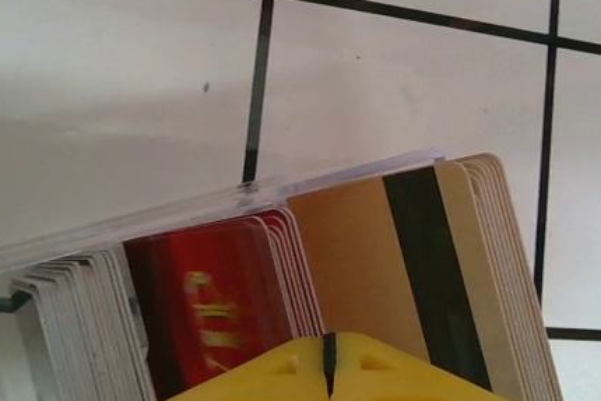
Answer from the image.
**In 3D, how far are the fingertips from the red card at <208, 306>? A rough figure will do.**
I'd put it at 3 centimeters.

